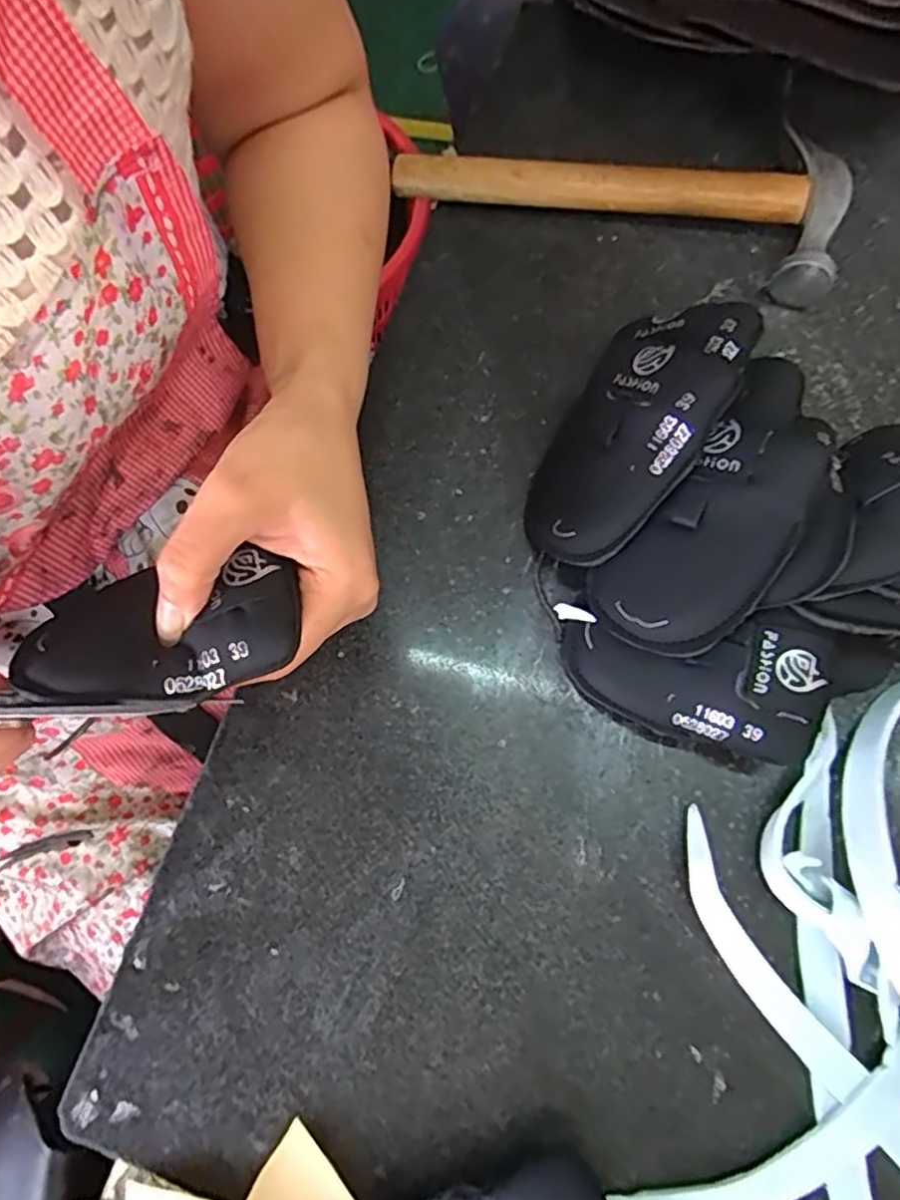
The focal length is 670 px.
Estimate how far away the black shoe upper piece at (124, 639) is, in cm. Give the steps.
Opposite edges: (9, 676), (302, 604)
True size: about 10.1 cm
Size in pixels = sqrt((302 - 9)^2 + (676 - 604)^2) = 302 px
Distance from the camera = focal length * true size / size in pixels = 670 * 10.1 / 302 = 22.4 cm
